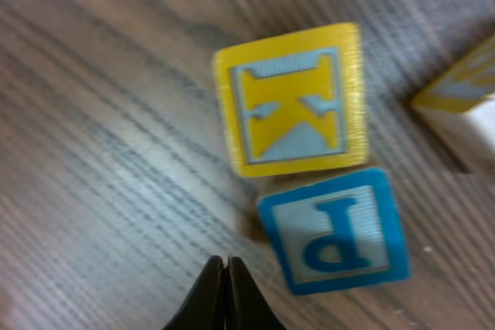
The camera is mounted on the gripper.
Measured across, the yellow block at pixel (291,74) comes to 1.2 inches.
The camera is separated from the yellow block at pixel (291,74) by 2.5 inches.
The width across the blue block at pixel (331,219) works out to 1.2 inches.
distance from the blue block at pixel (331,219) to the yellow block at pixel (291,74) is roughly 1.4 inches
